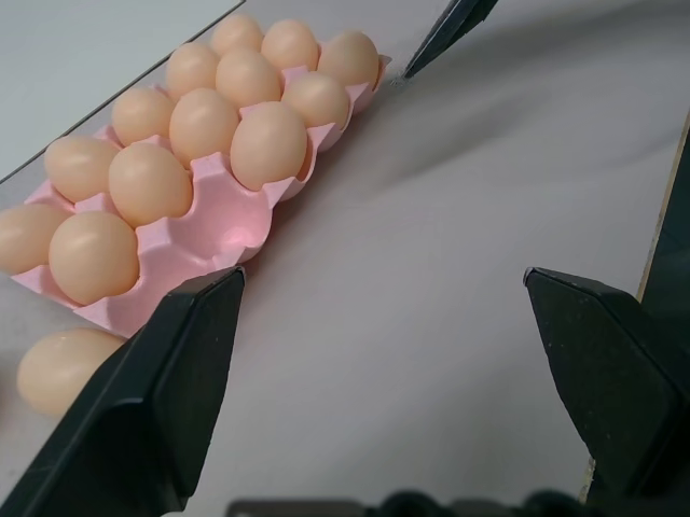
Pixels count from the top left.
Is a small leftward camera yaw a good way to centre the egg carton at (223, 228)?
yes

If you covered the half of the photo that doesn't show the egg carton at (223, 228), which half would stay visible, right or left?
left

